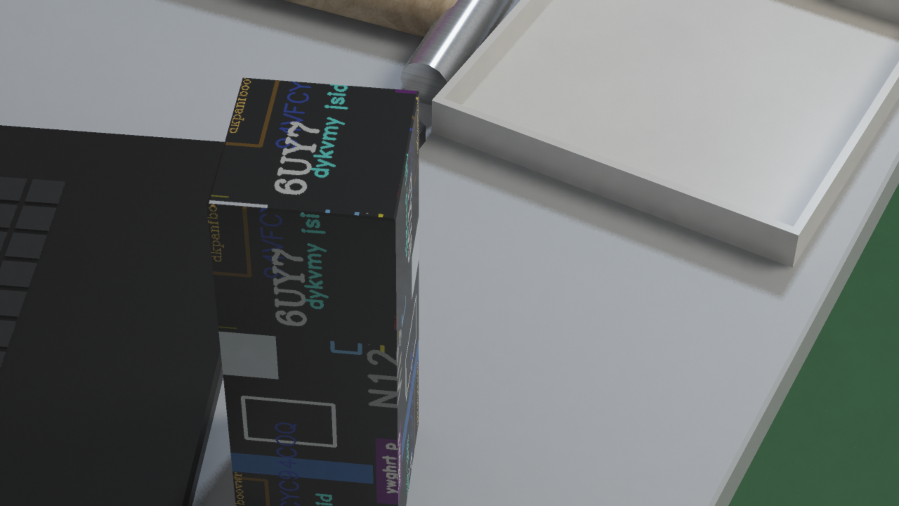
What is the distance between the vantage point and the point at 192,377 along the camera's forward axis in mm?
896

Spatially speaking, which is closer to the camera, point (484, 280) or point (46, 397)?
point (46, 397)

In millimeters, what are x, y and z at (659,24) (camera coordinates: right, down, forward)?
(114, -123, 1096)

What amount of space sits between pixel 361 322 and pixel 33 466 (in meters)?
0.193

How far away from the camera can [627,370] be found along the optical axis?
0.918 m

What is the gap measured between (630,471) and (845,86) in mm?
290

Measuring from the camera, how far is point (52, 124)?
40.77 inches

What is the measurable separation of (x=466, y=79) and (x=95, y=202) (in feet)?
0.657

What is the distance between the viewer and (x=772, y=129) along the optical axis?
3.395 feet

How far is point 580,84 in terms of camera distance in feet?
3.474

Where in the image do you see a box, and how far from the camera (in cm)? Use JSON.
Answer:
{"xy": [319, 292], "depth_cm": 73.8}

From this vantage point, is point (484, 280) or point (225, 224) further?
point (484, 280)

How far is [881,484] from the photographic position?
1982 mm

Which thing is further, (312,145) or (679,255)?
(679,255)

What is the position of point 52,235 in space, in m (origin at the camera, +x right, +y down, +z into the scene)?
(-0.188, -0.008, 0.960)

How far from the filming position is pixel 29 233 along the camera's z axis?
960mm

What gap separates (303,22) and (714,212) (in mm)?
265

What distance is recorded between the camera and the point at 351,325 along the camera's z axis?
74.8cm
